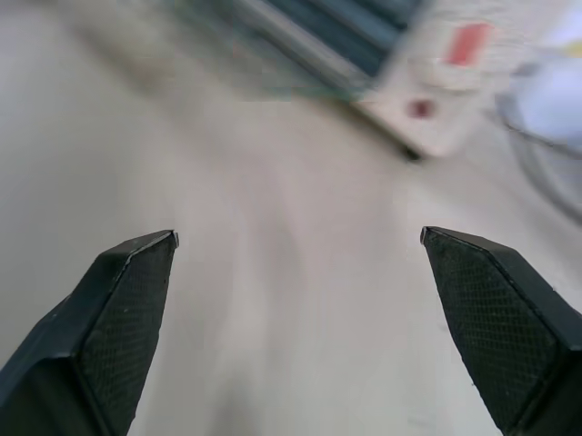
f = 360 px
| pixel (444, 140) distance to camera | 0.241 metres |
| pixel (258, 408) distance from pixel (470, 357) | 0.086 metres |
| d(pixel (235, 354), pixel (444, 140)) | 0.193 metres |
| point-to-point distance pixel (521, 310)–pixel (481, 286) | 0.011 metres |
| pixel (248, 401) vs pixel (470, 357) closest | pixel (470, 357) |
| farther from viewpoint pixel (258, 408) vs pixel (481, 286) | pixel (258, 408) |
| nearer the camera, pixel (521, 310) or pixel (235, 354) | pixel (521, 310) |
